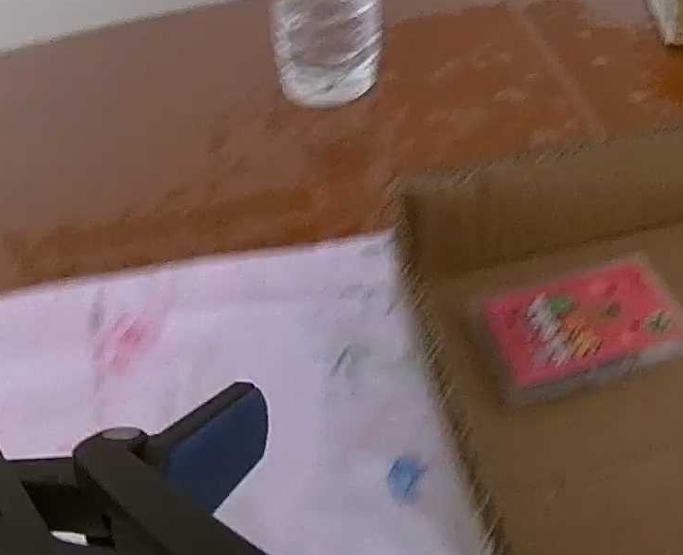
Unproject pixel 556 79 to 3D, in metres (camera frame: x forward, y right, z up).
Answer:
(0.437, 0.141, 0.133)

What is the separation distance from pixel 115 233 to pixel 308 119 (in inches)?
5.47

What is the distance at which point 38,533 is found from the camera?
0.236ft

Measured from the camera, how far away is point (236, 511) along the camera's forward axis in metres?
0.264

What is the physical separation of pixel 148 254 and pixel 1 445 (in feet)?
0.428

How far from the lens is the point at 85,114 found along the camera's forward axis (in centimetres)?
46.1

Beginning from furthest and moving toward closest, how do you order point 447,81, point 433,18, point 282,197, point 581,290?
point 433,18 > point 447,81 > point 282,197 > point 581,290

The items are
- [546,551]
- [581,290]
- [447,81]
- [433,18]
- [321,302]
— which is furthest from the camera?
[433,18]

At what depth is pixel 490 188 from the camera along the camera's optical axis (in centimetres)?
28.5

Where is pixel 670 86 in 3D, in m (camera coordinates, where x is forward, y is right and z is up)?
(0.422, 0.220, 0.130)

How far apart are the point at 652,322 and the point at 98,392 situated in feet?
0.813

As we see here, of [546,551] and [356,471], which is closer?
[546,551]

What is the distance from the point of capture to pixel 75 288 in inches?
13.62

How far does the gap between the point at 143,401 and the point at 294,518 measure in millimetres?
88

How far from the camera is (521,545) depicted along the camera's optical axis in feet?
0.759

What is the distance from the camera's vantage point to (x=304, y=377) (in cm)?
30.2

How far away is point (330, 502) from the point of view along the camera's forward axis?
26.4 centimetres

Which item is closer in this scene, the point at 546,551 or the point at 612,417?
the point at 546,551

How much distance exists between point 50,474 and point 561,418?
0.214 meters

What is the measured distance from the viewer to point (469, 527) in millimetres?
251

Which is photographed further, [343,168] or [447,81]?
[447,81]

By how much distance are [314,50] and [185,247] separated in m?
0.144

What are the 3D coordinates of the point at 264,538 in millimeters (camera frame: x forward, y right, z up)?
(256, -33, -100)
